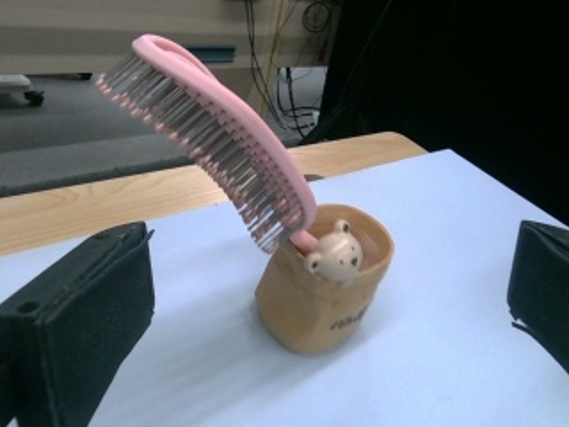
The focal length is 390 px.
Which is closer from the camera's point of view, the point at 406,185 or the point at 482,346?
the point at 482,346

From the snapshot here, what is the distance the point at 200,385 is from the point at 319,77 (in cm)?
213.8

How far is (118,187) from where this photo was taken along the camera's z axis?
1.302 ft

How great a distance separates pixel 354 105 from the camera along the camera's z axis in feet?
4.836

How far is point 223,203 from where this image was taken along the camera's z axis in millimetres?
380

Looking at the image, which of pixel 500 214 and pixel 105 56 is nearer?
pixel 500 214

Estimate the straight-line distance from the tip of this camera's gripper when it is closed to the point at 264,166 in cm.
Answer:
5.7

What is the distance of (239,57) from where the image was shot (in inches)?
59.17

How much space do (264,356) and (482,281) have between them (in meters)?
0.233

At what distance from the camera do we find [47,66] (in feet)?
3.838

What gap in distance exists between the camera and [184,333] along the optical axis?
26.4 centimetres

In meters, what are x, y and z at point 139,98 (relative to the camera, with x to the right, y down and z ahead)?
(-0.053, -0.042, 0.141)

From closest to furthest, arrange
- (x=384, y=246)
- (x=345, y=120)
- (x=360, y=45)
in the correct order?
(x=384, y=246), (x=360, y=45), (x=345, y=120)

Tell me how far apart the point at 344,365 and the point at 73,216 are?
26.9 centimetres

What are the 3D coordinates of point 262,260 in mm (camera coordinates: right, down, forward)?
(-19, 40, 331)

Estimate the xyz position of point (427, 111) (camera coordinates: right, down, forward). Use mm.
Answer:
(550, -393, 1470)

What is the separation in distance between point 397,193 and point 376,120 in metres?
1.194

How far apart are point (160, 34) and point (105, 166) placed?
1.665 feet

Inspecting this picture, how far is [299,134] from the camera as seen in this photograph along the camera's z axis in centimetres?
180.8

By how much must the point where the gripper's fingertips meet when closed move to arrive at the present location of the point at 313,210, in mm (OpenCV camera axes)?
(3, -9, 70)

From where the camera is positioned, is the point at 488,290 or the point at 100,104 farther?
the point at 100,104

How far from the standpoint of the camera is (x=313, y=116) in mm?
1922

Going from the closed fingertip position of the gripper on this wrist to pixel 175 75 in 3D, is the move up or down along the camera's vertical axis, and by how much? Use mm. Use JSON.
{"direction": "up", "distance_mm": 55}

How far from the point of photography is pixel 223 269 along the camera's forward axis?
314mm

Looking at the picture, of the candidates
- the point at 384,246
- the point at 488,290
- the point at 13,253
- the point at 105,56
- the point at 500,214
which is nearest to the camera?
the point at 384,246

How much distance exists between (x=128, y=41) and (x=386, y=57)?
2.905 ft

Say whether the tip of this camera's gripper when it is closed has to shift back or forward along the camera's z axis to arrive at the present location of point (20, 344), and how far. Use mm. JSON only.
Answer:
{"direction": "back", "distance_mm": 57}
